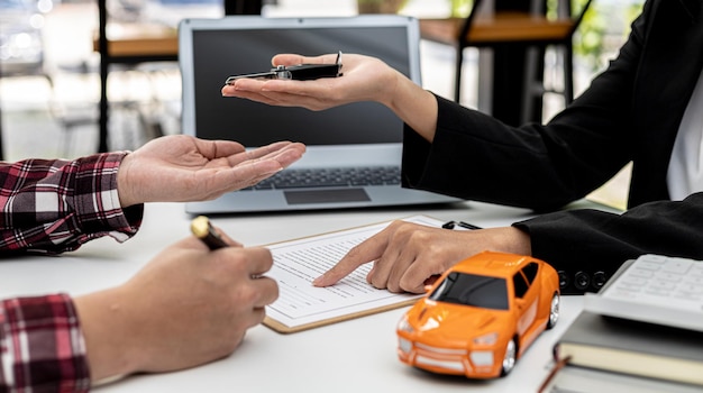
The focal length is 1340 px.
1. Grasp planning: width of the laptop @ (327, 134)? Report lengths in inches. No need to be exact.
13 inches
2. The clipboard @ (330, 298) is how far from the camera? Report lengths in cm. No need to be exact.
150 centimeters
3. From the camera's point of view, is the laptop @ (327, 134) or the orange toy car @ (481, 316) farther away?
the laptop
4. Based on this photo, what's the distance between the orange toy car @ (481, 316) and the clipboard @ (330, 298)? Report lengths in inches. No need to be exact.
11 inches
